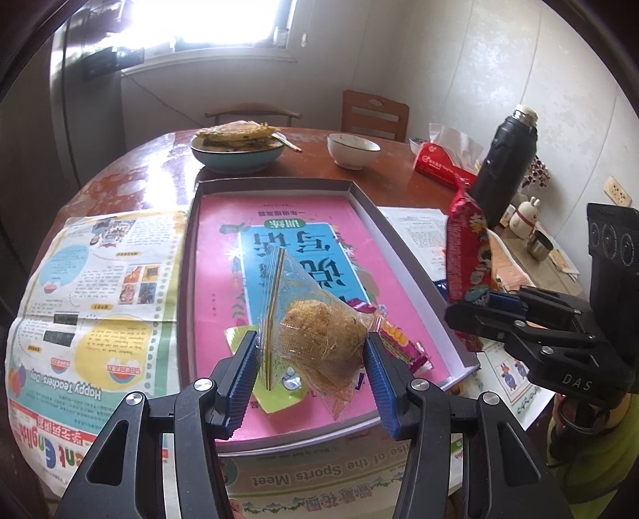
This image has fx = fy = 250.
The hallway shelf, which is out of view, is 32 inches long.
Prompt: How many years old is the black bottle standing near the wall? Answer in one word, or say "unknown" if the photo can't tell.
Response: Unknown

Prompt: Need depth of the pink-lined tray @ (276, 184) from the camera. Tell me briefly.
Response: 32 cm from the camera.

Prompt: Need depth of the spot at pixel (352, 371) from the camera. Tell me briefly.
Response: 11 cm from the camera.

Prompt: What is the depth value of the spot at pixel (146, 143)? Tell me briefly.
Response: 49 cm or so.

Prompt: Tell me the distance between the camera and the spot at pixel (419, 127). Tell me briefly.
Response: 109 cm from the camera.

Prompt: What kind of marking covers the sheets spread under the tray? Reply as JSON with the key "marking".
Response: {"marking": "printed text and pictures"}

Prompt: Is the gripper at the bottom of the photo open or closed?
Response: The gripper is open.

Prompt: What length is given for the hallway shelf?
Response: 32 inches

